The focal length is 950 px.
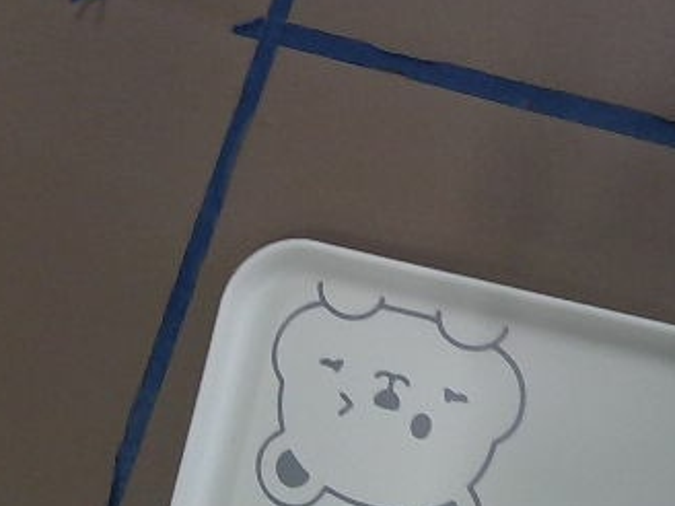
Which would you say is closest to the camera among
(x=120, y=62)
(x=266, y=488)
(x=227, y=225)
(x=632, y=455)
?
(x=632, y=455)

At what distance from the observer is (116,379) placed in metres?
0.409

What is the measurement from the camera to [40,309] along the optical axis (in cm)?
42.8

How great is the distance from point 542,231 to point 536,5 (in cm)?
8.8

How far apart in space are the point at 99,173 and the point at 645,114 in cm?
23.1

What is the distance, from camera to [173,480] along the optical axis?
0.393 metres

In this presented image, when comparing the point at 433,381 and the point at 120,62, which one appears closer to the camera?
the point at 433,381

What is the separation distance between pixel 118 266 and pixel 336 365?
111mm

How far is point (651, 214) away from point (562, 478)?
101 millimetres

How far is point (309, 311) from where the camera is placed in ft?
1.247

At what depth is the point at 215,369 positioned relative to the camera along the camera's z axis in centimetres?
38.5

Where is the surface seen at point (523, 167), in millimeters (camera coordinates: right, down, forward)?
(70, -32, 361)

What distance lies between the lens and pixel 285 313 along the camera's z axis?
0.383m

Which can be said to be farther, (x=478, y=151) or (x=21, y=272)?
(x=21, y=272)

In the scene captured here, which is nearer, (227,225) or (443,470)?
(443,470)

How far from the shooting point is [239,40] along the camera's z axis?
0.412 m

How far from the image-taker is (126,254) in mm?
417

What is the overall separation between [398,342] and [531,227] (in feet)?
0.220

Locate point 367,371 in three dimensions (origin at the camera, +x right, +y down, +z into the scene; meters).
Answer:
(0.012, 0.046, 0.369)

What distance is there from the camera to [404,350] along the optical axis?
14.36 inches

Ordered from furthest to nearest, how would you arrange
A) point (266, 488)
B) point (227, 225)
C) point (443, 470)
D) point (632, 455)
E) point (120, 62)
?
point (120, 62), point (227, 225), point (266, 488), point (443, 470), point (632, 455)

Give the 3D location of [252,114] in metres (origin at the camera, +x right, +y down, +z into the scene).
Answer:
(-0.036, -0.058, 0.405)

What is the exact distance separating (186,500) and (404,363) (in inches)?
4.17
